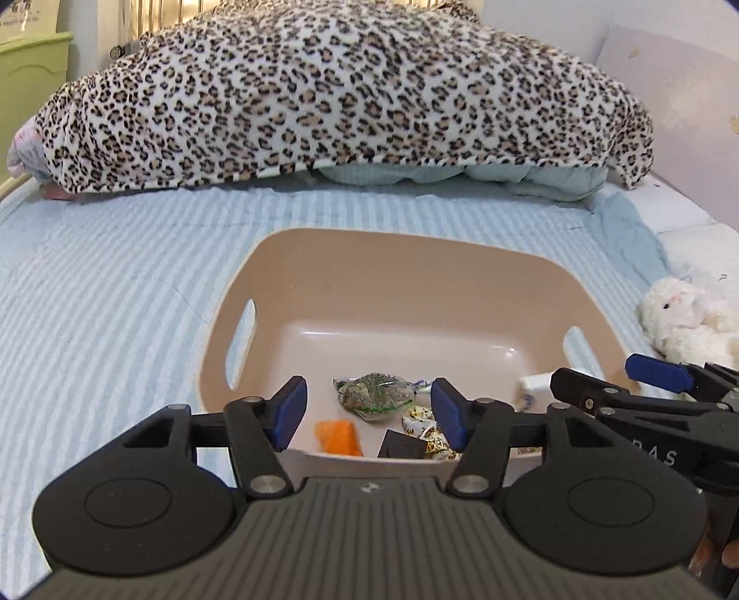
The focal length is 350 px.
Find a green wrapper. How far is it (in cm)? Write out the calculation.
Location: (374, 392)
Edge pixels: (379, 372), (386, 418)
Span in the image = sqrt((386 - 379)^2 + (418 - 372)^2) = 47 px
Physical span ≈ 3.8 cm
Depth = focal length * physical span / span in the image = 350 * 3.8 / 47 = 28.3 cm
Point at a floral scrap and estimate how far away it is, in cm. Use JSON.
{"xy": [427, 431], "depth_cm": 25.5}
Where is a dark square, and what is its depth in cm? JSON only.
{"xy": [403, 447], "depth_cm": 24.2}
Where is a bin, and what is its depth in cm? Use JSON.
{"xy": [415, 281], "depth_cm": 31.4}
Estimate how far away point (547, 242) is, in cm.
52.4
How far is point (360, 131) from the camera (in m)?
0.512
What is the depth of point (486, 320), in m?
0.339
